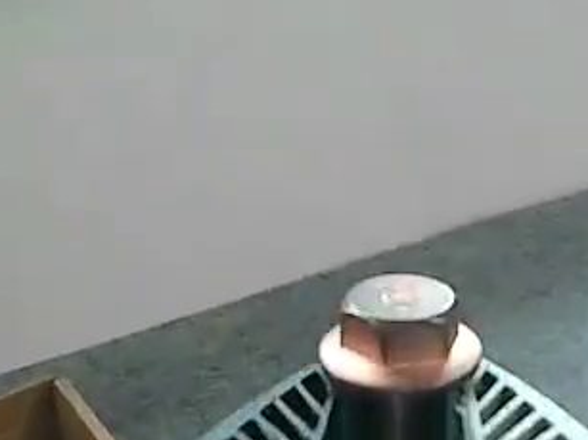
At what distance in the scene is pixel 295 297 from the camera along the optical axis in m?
0.54

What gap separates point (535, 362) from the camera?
0.47 meters

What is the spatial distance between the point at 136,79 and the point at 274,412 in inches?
13.92

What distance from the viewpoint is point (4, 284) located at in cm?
46.0

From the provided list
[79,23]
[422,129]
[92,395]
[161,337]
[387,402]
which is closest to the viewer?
[387,402]

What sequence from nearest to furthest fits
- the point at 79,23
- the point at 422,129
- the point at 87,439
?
the point at 87,439, the point at 79,23, the point at 422,129

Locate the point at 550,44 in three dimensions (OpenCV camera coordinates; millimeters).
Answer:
(176, -121, 580)

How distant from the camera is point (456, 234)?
615 millimetres

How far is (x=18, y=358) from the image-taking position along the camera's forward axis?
1.579ft

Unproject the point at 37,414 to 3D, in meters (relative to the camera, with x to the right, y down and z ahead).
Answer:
(-0.100, 0.077, 0.361)

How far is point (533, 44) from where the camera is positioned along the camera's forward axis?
22.53 inches

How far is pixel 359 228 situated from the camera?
56.2cm

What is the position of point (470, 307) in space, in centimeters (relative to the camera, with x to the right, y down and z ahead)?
(11.0, 5.5, 53.1)

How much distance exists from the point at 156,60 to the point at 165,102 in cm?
2.3

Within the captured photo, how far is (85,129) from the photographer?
1.463ft

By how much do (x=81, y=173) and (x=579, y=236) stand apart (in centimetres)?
34.8

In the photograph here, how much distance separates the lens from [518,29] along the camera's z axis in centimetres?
56.0

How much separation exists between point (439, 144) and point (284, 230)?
121 millimetres

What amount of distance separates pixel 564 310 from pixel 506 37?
0.602ft

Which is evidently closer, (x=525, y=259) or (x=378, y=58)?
(x=378, y=58)

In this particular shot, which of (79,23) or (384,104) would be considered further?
(384,104)

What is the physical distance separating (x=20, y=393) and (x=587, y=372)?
0.29m

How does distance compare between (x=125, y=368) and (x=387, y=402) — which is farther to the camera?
(x=125, y=368)
